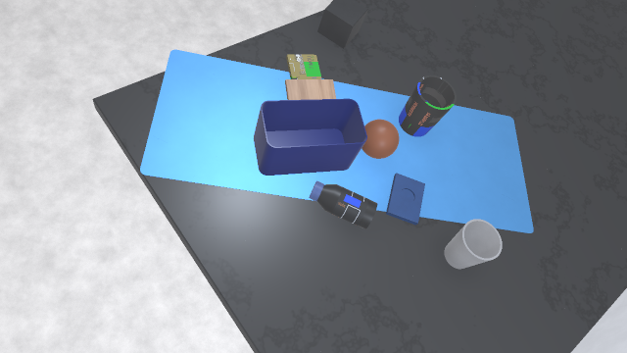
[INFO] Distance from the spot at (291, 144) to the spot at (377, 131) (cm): 14.4
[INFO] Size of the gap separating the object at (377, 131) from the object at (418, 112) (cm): 4.4
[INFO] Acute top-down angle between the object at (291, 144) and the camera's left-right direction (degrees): 12
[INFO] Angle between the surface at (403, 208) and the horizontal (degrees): 1
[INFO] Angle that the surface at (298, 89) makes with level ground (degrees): 10
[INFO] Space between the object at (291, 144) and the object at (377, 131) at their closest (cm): 1.5
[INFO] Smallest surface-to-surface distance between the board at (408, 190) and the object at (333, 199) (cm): 2.8
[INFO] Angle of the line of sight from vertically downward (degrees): 31
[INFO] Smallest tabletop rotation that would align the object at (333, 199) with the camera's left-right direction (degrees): 21
